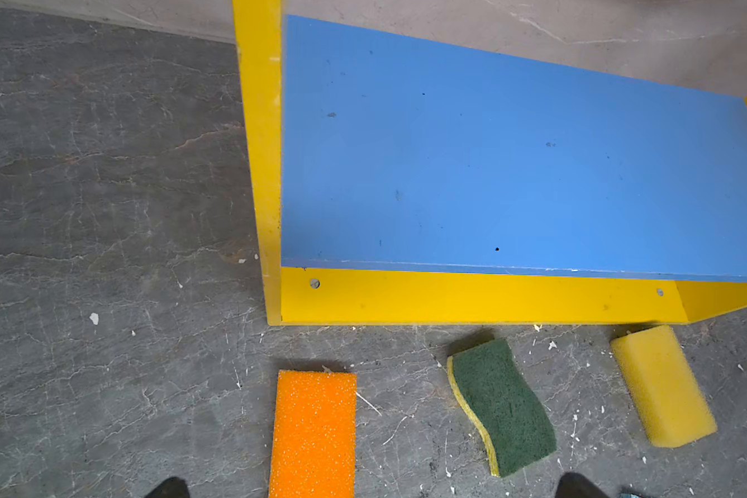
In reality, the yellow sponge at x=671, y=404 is 2.7 inches wide.
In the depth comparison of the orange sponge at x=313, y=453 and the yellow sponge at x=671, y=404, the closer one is the orange sponge.
